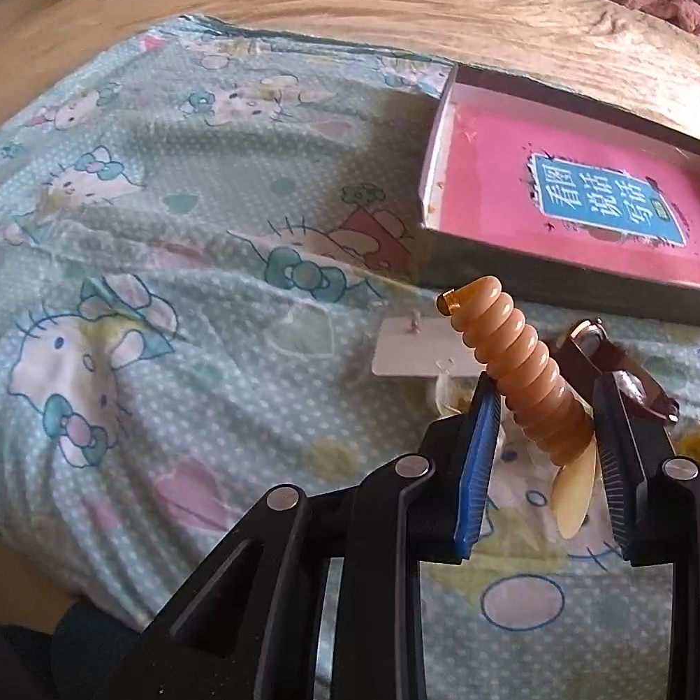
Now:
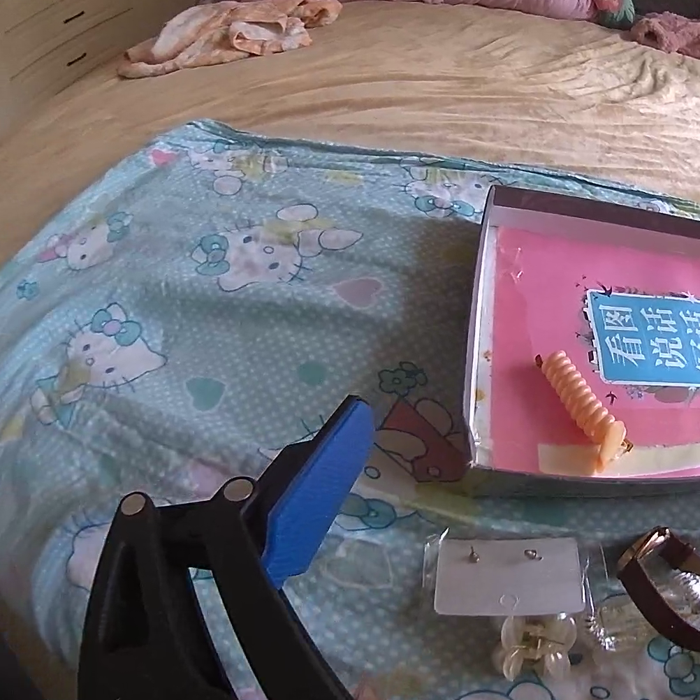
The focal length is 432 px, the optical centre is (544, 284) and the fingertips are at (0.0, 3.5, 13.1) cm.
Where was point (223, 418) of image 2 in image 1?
[195, 220]
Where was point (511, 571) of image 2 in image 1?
[448, 342]
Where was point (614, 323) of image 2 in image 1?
[554, 178]
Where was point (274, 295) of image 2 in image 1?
[256, 126]
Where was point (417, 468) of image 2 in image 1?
[369, 260]
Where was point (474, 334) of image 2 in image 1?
[429, 166]
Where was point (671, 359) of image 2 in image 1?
[605, 209]
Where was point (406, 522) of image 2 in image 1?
[354, 294]
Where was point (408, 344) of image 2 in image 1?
[371, 169]
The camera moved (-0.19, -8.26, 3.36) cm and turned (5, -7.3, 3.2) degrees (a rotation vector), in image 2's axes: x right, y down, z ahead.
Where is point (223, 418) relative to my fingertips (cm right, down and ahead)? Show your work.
Same point in image 1: (195, 220)
Lens distortion: too large to triangulate
Depth by eye ≈ 18.0 cm
Right of the camera ≈ -17.6 cm
Down from the camera ≈ 7.4 cm
Offset = (right, down, depth) - fingertips = (-17.6, 7.4, 18.0) - (0.0, 3.5, 13.1) = (-17.6, 3.9, 4.9) cm
Between the fingers? no
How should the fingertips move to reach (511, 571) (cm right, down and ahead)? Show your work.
Same point in image 1: (448, 342)
Lens distortion: too large to triangulate
Depth by eye ≈ 15.9 cm
Right of the camera ≈ -1.5 cm
Down from the camera ≈ 12.6 cm
Offset = (right, down, depth) - fingertips = (-1.5, 12.6, 15.9) - (0.0, 3.5, 13.1) = (-1.5, 9.1, 2.8) cm
Between the fingers? no
